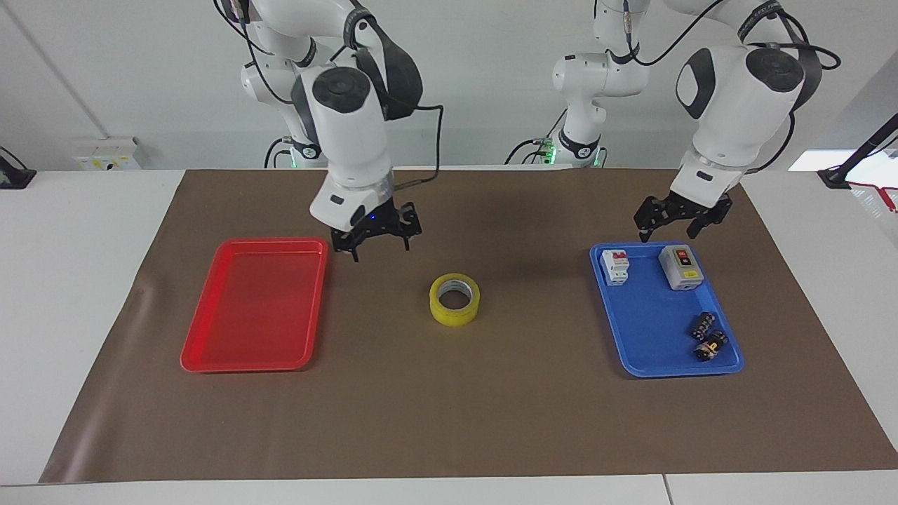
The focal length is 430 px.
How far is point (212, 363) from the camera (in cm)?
88.7
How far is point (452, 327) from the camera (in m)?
0.95
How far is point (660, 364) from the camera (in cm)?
90.9
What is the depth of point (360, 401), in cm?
85.8
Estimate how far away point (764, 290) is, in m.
1.03
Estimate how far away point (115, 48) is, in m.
1.54
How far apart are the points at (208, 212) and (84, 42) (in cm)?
97.8
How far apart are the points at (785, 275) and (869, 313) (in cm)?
18.7
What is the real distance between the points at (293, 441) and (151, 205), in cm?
76.6
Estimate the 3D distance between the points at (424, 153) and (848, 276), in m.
1.54
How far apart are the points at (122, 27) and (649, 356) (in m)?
1.93
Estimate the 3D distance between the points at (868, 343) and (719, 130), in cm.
77.0
